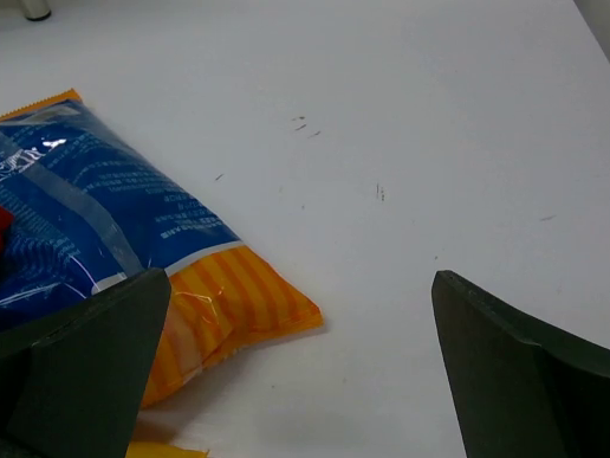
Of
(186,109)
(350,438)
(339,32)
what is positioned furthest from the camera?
(339,32)

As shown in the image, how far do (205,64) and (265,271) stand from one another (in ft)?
0.80

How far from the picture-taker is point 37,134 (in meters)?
0.28

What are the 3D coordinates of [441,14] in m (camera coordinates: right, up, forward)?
(0.144, 0.226, 0.479)

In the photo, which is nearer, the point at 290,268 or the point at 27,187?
the point at 27,187

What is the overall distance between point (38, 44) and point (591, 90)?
514 mm

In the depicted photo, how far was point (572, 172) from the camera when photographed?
0.35 m

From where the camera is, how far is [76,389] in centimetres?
9.7

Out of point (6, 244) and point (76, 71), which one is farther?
point (76, 71)

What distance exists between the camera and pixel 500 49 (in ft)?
1.46

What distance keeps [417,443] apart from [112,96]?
348 mm

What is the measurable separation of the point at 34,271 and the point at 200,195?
0.13m

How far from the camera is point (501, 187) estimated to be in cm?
34.1

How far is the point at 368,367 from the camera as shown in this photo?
261 millimetres

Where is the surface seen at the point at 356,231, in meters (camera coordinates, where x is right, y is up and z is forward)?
(0.035, -0.002, 0.316)

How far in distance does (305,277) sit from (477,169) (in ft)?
0.53

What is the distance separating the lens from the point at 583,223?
0.32m

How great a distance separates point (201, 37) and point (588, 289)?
0.39 metres

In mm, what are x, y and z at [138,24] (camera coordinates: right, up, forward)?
(-164, 202, 455)

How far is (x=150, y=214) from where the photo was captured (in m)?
0.26

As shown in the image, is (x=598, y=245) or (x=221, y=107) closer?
(x=598, y=245)

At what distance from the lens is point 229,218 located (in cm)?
32.0

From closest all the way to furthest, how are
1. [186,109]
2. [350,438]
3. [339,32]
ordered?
[350,438] < [186,109] < [339,32]
